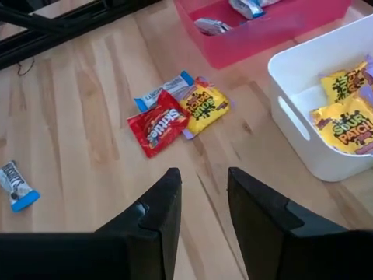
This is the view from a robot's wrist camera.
forward distance from the jaw tips along the approach axis to the red packet @ [158, 124] ... 23.1 cm
the red packet @ [158, 124] L/R of the jaws ... left
approach-axis distance from the gripper tips to the yellow packet @ [203, 108] ... 23.8 cm
